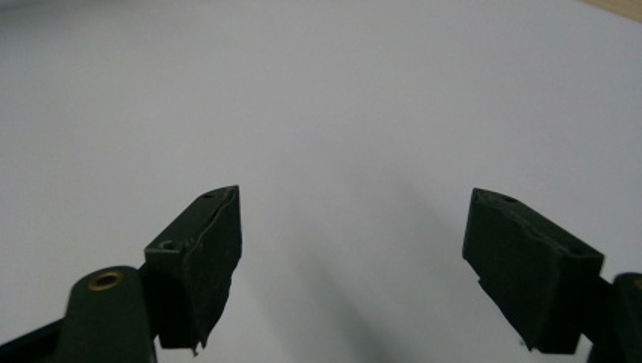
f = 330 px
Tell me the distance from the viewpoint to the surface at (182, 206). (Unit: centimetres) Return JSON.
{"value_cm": 20.0}
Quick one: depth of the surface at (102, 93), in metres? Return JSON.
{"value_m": 0.267}
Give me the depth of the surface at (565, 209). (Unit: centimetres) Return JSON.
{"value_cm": 18.1}
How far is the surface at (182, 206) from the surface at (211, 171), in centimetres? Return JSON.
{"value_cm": 2.9}
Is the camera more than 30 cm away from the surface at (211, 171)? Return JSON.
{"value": false}
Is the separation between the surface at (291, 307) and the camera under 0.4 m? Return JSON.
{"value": true}
